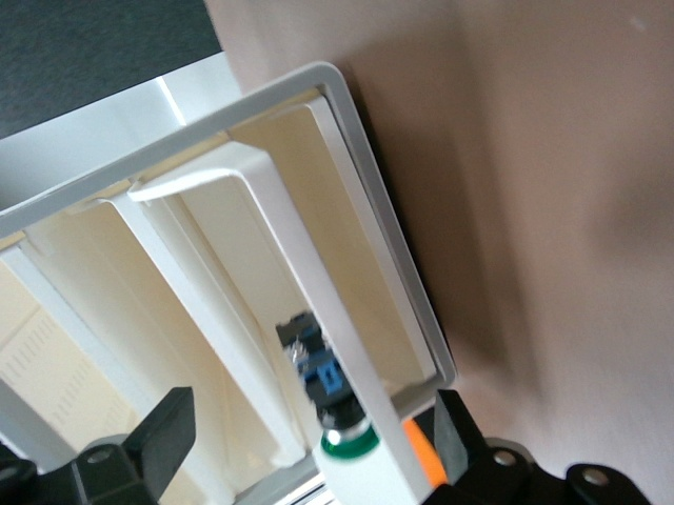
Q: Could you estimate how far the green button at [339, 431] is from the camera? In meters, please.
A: About 0.215 meters from the camera.
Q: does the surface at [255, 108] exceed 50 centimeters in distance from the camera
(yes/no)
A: No
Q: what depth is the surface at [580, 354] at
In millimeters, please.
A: Around 183 millimeters.
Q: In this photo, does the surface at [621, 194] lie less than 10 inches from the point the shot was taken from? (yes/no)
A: Yes
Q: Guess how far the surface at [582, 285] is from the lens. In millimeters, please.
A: It's about 161 millimeters away.
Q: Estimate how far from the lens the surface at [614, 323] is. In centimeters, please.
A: The depth is 15.5 centimeters.
